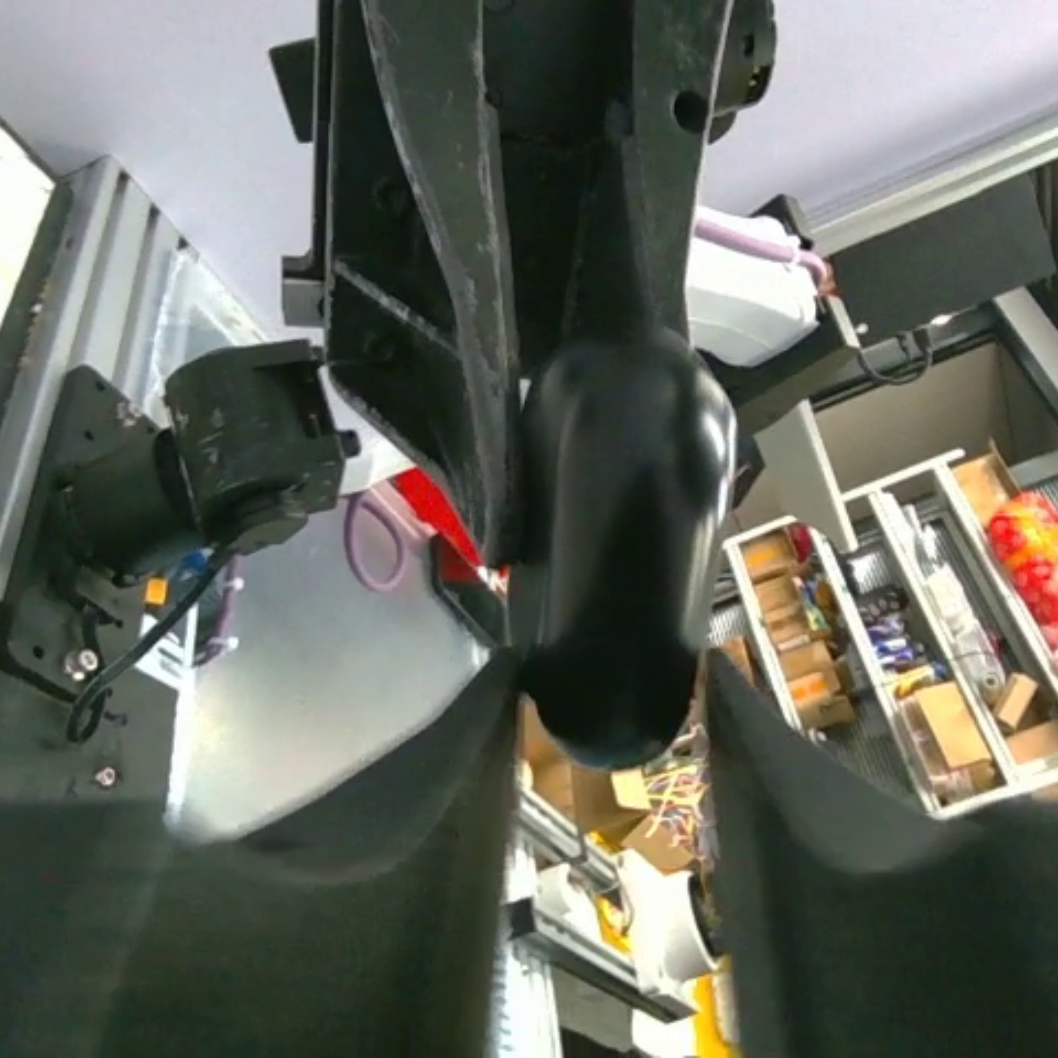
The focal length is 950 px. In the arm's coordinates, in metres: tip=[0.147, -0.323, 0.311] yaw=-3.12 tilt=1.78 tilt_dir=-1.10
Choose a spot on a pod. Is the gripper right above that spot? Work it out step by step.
Pod: at (618, 530)
Going straight down, the gripper lands: left of the image
Offset right in the image: about -0.024 m (measured parallel to the ground, though from here the point appears right of the landing spot)
Offset up in the image: about -0.015 m
Image right, in the arm's axes = (cos(yaw), sin(yaw)) = (cos(-3.12), sin(-3.12)) = (-1.000, -0.022)
Image up, in the arm's axes = (-sin(yaw), cos(yaw)) = (0.022, -1.000)
Move = offset right * image right + offset up * image up = -0.024 * (-1.000, -0.022) + (-0.015) * (0.022, -1.000) = (0.024, 0.016) m
Target = tip + move = (0.147, -0.323) + (0.024, 0.016) = (0.171, -0.307) m
Length of the move = sqrt(0.024^2 + 0.016^2) = 0.029 m
Lined up (within 0.02 m)? 0.029 >= 0.02, so no
